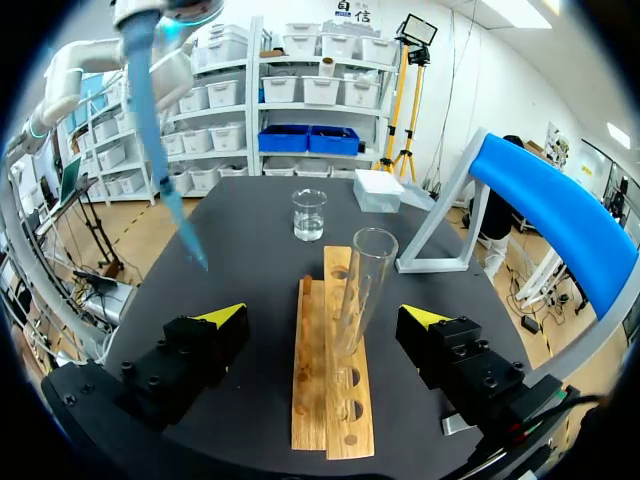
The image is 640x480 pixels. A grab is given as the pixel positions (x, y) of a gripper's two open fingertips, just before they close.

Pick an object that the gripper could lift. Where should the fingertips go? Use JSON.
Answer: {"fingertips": [[287, 210], [330, 211]]}

